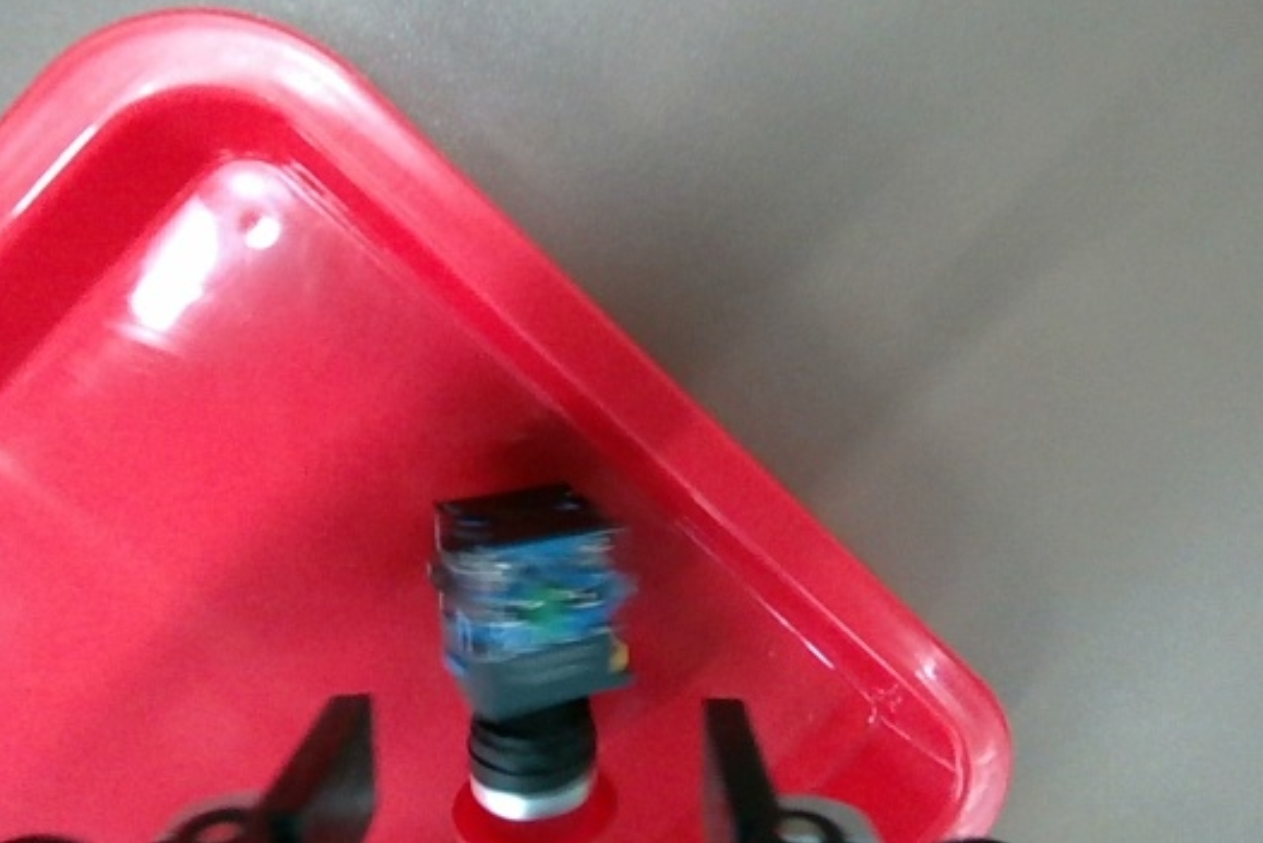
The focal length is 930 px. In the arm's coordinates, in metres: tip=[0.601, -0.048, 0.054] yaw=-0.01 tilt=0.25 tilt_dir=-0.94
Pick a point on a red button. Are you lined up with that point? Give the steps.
Red button: pixel (529, 635)
Where the gripper would land: (531, 704)
Gap right in the picture ≈ 0.000 m
Gap up in the picture ≈ 0.014 m
Picture right, in the arm's axes = (cos(yaw), sin(yaw)) = (cos(-0.01), sin(-0.01)) = (1.000, -0.010)
Picture up, in the arm's axes = (-sin(yaw), cos(yaw)) = (0.010, 1.000)
Move = gap right × picture right + gap up × picture up = 0.000 × (1.000, -0.010) + 0.014 × (0.010, 1.000) = (0.000, 0.014) m
Goal = tip + move = (0.601, -0.048) + (0.000, 0.014) = (0.601, -0.034) m
Distance to move = √(0.000² + 0.014²) = 0.014 m
Lined up (within 0.02 m)? 0.014 < 0.02, so yes
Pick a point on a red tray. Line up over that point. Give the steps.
Red tray: pixel (111, 601)
Where the gripper would land: (531, 704)
Gap right in the picture ≈ -0.090 m
Gap up in the picture ≈ 0.005 m
Picture right, in the arm's axes = (cos(yaw), sin(yaw)) = (cos(-0.01), sin(-0.01)) = (1.000, -0.010)
Picture up, in the arm's axes = (-sin(yaw), cos(yaw)) = (0.010, 1.000)
Move = gap right × picture right + gap up × picture up = -0.090 × (1.000, -0.010) + 0.005 × (0.010, 1.000) = (-0.090, 0.006) m
Goal = tip + move = (0.601, -0.048) + (-0.090, 0.006) = (0.511, -0.042) m
Distance to move = √((-0.090)² + 0.006²) = 0.090 m
Already lined up (within 0.02 m)? 0.090 ≥ 0.02, so no
